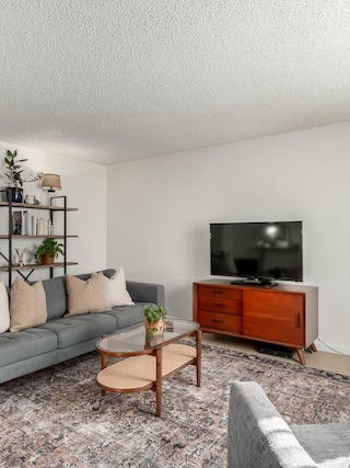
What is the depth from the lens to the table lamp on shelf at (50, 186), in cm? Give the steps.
Edges: (51, 173), (51, 204)
Physical size across the line of sight ~ 41.1 cm
Size in the image = 204 - 173 = 31 px
Focal length ~ 340 px
Depth = focal length * physical size / size in the image = 340 * 41.1 / 31 = 450.8 cm
